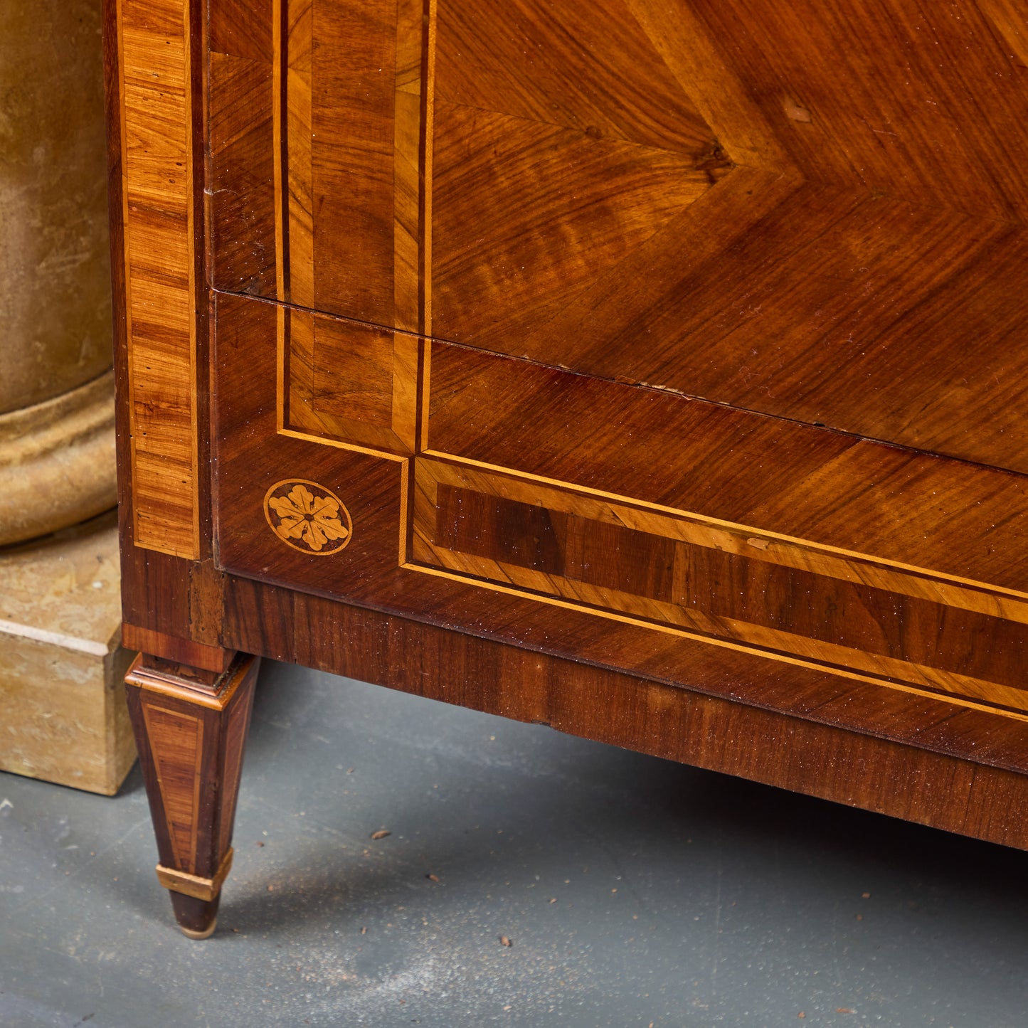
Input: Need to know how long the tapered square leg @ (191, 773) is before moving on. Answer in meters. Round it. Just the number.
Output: 0.15
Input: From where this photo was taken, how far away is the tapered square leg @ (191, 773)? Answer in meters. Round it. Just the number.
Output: 1.32
